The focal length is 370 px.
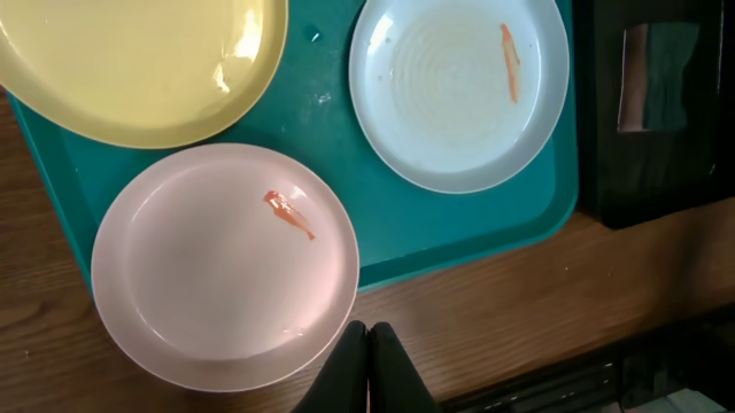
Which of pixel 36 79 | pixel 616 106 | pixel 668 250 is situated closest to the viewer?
pixel 36 79

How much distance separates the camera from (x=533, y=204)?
349mm

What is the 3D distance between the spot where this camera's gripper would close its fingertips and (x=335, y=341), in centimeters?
24.1

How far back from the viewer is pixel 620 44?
1.091ft

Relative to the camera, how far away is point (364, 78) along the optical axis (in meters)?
0.284

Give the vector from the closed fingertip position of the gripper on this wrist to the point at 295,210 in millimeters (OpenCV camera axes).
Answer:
(-56, -32, 196)

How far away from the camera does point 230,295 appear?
29.3cm

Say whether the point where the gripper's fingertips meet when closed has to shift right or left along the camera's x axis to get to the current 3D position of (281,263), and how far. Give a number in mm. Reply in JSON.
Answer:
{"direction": "left", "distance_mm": 68}

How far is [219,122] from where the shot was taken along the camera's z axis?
262mm

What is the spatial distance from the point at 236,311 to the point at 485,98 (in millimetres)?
268

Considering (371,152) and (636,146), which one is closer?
(371,152)

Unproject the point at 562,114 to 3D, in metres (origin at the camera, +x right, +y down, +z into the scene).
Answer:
(0.170, -0.083, 0.327)

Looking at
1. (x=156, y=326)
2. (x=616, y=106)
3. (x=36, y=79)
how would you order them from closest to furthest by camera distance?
(x=36, y=79) < (x=156, y=326) < (x=616, y=106)

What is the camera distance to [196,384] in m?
0.273

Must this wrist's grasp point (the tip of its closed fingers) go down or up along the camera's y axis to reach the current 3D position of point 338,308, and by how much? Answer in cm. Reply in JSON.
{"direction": "down", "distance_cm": 4.6}

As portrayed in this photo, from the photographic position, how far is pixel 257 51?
264mm

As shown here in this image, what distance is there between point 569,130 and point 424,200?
0.468 feet

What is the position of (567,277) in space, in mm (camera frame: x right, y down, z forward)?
(204, 71, 380)

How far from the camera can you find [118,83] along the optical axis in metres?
0.250

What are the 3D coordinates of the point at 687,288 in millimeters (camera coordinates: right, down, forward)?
(364, 93, 422)

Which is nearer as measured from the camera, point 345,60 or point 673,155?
point 345,60

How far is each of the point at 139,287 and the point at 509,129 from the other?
1.055 feet

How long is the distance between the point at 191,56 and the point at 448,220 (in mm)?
239

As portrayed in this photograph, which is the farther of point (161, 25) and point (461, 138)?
point (461, 138)

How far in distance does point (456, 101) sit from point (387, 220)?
0.115 m

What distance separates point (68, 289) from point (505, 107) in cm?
37.5

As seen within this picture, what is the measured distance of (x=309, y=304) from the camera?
0.304m
